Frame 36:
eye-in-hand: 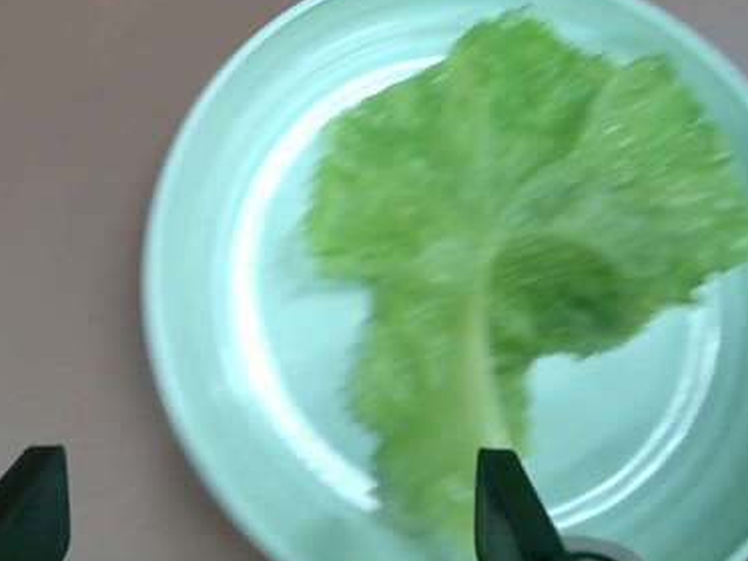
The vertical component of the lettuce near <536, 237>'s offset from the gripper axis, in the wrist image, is 5 centimeters up.
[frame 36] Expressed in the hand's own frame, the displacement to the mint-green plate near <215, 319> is 2 centimeters left, 2 centimeters up and 6 centimeters forward.
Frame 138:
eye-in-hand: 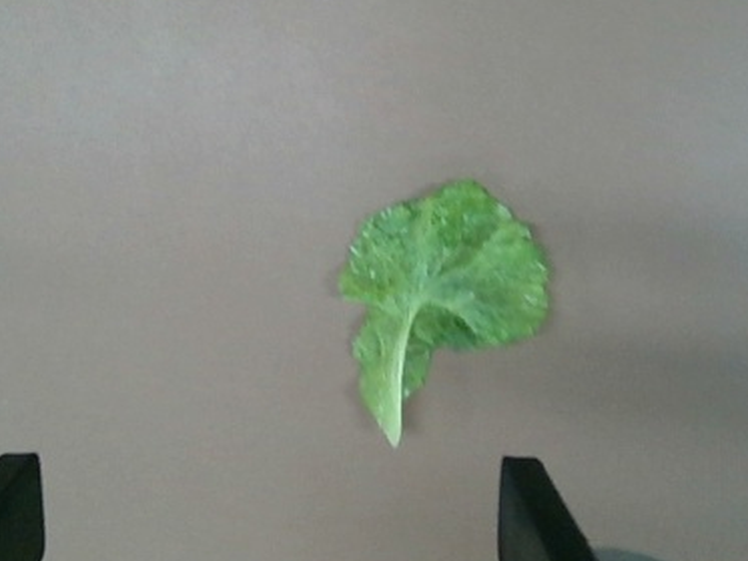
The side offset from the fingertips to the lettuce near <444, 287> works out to 9 centimeters right.
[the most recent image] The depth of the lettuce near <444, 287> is 50 centimeters.
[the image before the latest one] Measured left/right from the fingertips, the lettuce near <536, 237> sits 7 centimeters right.
